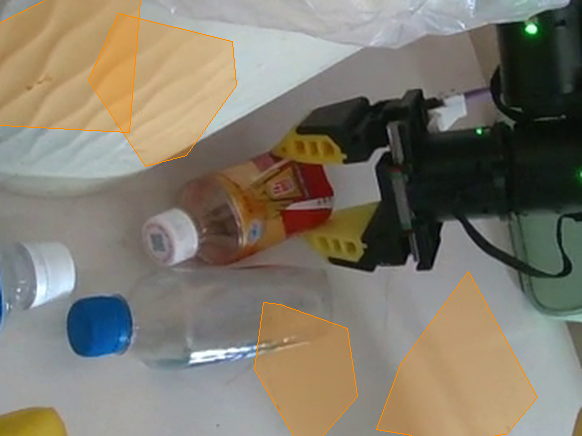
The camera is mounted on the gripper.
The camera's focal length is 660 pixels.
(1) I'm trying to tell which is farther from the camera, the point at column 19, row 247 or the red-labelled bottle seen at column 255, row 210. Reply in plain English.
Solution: In this photo, of the point at column 19, row 247 and the red-labelled bottle seen at column 255, row 210, the more distant one is the red-labelled bottle seen at column 255, row 210.
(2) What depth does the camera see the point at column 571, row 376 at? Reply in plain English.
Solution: Looking through the camera, the point at column 571, row 376 is about 709 mm away.
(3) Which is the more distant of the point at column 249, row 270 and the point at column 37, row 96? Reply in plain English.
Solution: As for the point at column 249, row 270 and the point at column 37, row 96, the farther away is the point at column 249, row 270.
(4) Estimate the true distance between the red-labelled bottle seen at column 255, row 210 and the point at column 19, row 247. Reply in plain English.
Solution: The Euclidean distance from the red-labelled bottle seen at column 255, row 210 to the point at column 19, row 247 measures 140 mm.
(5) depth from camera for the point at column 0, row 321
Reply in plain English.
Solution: The camera sees the point at column 0, row 321 at a depth of 293 mm.
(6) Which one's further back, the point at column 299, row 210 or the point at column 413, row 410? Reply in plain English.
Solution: Of the point at column 299, row 210 and the point at column 413, row 410, the one farther from the camera is the point at column 413, row 410.
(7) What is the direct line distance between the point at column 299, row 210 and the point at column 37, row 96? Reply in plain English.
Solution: Measured point to point, the point at column 299, row 210 and the point at column 37, row 96 are 192 mm apart.
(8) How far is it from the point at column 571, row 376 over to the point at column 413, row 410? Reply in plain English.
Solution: distance from the point at column 571, row 376 to the point at column 413, row 410 is roughly 275 mm
